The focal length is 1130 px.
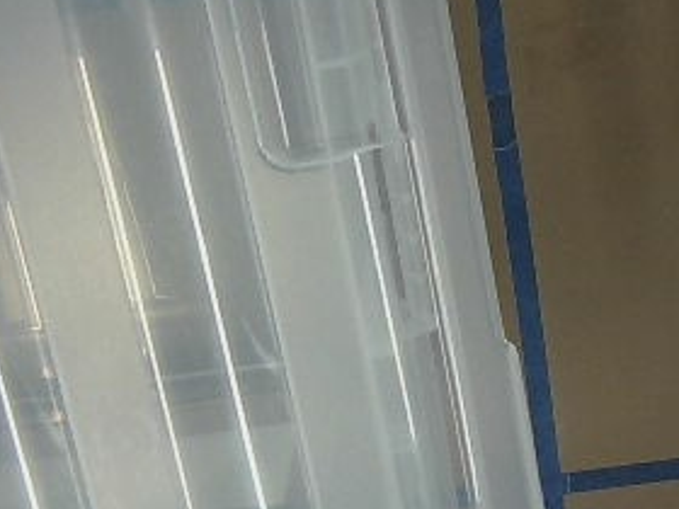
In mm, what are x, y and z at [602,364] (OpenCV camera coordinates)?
(114, 48, 486)

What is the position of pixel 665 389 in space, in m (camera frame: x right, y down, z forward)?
(0.142, 0.059, 0.486)

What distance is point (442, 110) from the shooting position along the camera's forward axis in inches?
12.02

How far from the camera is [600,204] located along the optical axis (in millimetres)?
466

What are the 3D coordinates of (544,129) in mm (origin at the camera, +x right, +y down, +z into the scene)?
(85, -52, 460)

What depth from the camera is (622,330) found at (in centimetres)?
48.1

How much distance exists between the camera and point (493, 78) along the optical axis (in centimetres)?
45.7

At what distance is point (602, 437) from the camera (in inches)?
19.52

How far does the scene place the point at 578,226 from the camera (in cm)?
47.0

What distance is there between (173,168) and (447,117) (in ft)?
0.516

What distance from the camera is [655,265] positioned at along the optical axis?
1.544 feet

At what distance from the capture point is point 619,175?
1.514 ft

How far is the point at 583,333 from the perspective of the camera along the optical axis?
483mm
